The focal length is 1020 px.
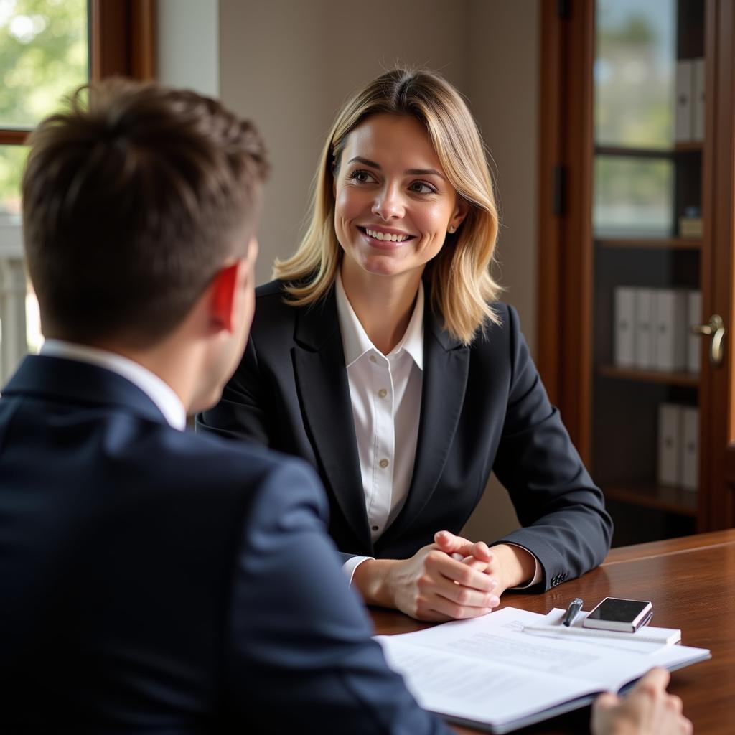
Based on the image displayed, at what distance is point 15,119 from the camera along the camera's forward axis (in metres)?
3.02

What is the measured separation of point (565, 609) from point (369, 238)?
783 mm

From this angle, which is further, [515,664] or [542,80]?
[542,80]

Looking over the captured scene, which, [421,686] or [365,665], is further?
[421,686]

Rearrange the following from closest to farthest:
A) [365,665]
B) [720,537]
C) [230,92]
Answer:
1. [365,665]
2. [720,537]
3. [230,92]

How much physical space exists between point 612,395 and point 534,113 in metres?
0.96

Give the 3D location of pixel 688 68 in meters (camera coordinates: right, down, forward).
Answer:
(0.94, -0.88, 3.01)

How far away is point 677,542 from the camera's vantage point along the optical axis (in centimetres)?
184

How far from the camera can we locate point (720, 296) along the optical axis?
2.94 meters

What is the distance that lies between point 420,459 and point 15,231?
1838 mm

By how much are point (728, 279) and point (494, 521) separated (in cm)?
116

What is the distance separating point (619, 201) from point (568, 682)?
239 cm

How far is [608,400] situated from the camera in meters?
3.38

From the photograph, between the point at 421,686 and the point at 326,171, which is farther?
the point at 326,171

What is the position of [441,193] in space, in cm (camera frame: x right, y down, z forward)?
(14, -32, 191)

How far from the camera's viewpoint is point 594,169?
129 inches

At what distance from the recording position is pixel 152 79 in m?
3.12

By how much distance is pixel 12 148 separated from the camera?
3025 millimetres

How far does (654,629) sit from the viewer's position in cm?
131

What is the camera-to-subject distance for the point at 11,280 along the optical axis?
3152mm

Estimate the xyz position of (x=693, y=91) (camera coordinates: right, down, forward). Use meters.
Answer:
(0.96, -0.81, 3.01)

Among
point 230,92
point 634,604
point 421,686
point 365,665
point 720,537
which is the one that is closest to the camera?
point 365,665

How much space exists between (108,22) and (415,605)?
2.35 metres
